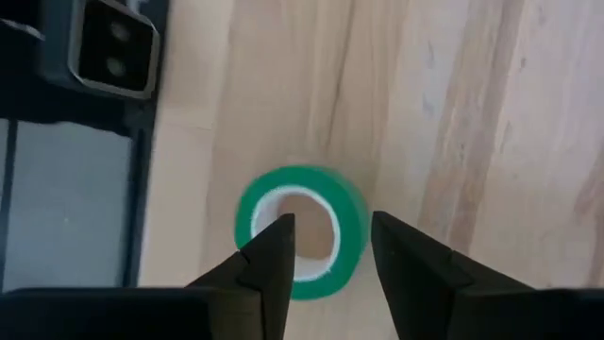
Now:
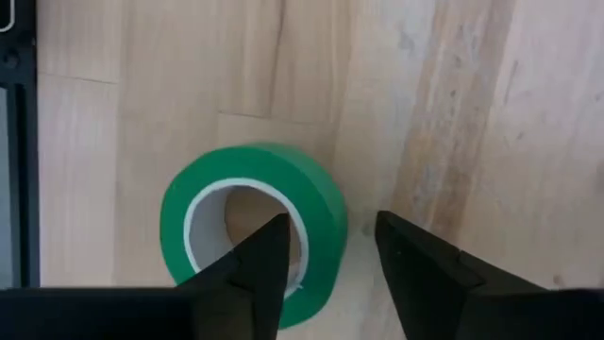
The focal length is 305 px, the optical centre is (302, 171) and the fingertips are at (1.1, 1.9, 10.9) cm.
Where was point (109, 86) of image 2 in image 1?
[207, 131]
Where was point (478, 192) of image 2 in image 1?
[484, 217]
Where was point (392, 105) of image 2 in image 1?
[418, 151]
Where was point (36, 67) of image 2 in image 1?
[154, 117]
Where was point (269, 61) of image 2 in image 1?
[328, 117]
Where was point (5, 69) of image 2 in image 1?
[133, 118]
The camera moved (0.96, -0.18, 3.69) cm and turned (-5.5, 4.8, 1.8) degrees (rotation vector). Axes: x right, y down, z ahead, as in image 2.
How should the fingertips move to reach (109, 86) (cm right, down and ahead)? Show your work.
In image 1: (207, 131)
Lens distortion: small
With the camera's turn undone = (207, 131) rotated by (5.5, -4.8, -1.8) degrees = (174, 103)
Parallax in x = 174 - 109 = 65 px
Pixels from centre = 174 - 302 = -128 px
Depth = (focal length * move right - pixels from centre * move ahead) / parallax = (305 * 0.96 - (-128) * 3.69) / 65 = (292.8 - (-472.32)) / 65 = 765.12 / 65 = 11.8 cm
Right of the camera = (x - centre x) * depth / focal length = (109 - 302) * 11.8 / 305 = -7.5 cm
Down from the camera = (y - centre y) * depth / focal length = (86 - 171) * 11.8 / 305 = -3.3 cm
From the fingertips = (right, down, depth) - fingertips = (-7.5, -3.3, 11.8) - (1.1, 1.9, 10.9) = (-8.6, -5.2, 0.9) cm
Between the fingers? no
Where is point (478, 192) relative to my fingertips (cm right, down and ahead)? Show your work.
In image 1: (484, 217)
Lens distortion: small
With the camera's turn undone = (484, 217) rotated by (5.5, -4.8, -1.8) degrees = (450, 181)
Parallax in x = 450 - 478 = -28 px
Pixels from centre = 450 - 302 = 148 px
Depth = (focal length * move right - pixels from centre * move ahead) / parallax = (305 * 0.96 - 148 * 3.69) / (-28) = (292.8 - 546.12) / (-28) = -253.32 / (-28) = 9.0 cm
Right of the camera = (x - centre x) * depth / focal length = (478 - 302) * 9.0 / 305 = 5.2 cm
Down from the camera = (y - centre y) * depth / focal length = (192 - 171) * 9.0 / 305 = 0.6 cm
From the fingertips = (right, down, depth) - fingertips = (5.2, 0.6, 9.0) - (1.1, 1.9, 10.9) = (4.1, -1.3, -1.9) cm
Between the fingers? no
